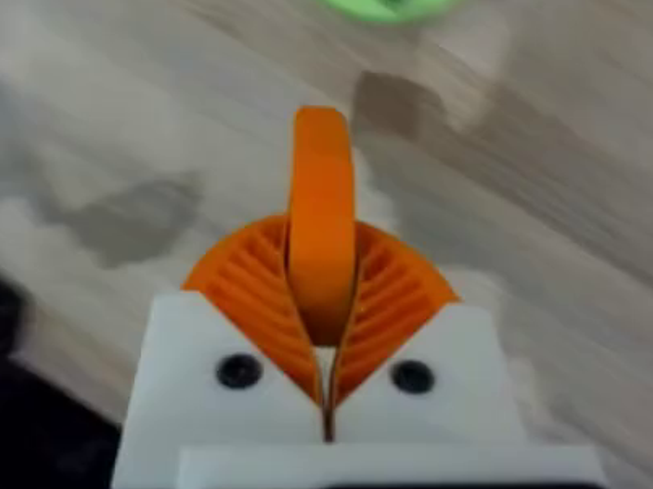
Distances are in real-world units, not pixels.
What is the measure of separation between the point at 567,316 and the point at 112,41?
0.265 meters

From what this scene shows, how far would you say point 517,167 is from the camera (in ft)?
0.895

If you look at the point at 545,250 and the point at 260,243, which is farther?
the point at 545,250

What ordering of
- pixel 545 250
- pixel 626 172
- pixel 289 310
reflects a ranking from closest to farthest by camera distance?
pixel 289 310 → pixel 626 172 → pixel 545 250

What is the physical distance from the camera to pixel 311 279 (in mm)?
174

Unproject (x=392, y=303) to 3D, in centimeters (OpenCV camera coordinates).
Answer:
(1.9, 1.7, 16.7)

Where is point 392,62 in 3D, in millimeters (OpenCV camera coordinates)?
(30, -82, 265)

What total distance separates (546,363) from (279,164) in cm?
17.2

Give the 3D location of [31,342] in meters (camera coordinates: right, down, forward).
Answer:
(-0.201, 0.067, 0.402)

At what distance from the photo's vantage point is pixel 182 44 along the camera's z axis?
0.932 feet

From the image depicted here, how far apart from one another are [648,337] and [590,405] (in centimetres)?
4.9

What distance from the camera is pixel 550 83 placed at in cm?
25.4

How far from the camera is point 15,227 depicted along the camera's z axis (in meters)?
0.362

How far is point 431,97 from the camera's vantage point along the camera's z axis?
26.8 centimetres

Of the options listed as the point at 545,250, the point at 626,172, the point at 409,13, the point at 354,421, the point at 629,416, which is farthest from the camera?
the point at 629,416

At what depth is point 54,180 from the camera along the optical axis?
339 millimetres

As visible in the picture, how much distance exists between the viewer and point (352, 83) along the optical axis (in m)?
0.273

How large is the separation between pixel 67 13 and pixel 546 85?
0.232 metres

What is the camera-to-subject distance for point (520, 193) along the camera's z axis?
0.911ft

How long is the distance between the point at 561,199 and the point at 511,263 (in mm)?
39

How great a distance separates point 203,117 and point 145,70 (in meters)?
0.037

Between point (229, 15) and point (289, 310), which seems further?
point (229, 15)

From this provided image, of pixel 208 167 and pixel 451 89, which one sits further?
pixel 208 167
